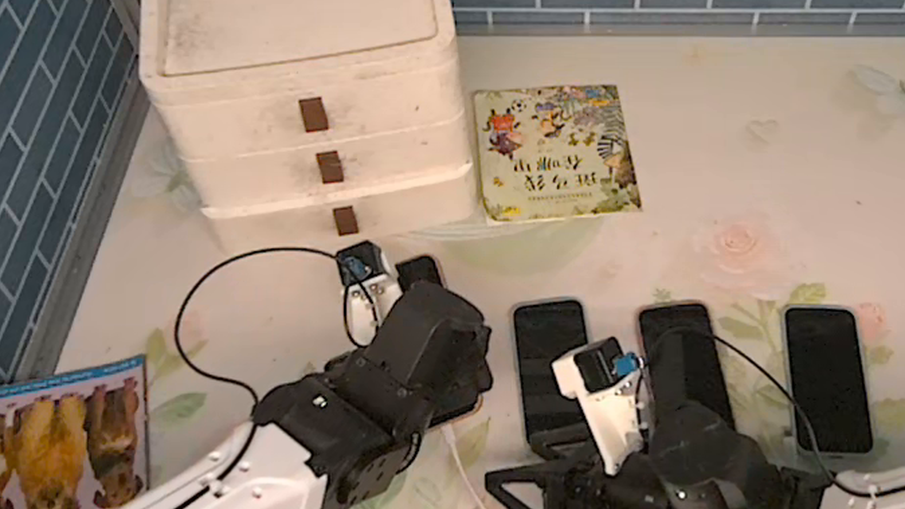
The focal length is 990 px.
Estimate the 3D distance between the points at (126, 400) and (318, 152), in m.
0.290
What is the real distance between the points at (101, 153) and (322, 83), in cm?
46.5
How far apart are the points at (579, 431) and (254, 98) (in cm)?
39.8
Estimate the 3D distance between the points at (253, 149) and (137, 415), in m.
0.266
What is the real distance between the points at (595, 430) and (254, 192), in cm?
42.9
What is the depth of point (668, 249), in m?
1.036
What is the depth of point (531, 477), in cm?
73.0
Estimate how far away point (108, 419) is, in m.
0.907
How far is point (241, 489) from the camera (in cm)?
54.1
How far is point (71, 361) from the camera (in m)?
0.954
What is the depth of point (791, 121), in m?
1.154
